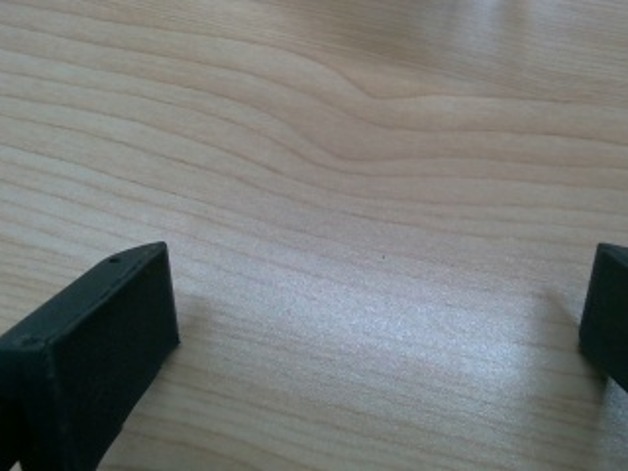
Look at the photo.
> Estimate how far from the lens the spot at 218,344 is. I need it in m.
0.098 m.
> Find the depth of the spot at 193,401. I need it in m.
0.093 m.
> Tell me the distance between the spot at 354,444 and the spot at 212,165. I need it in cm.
7.9 cm.
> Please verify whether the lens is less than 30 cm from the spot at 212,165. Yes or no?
Yes.
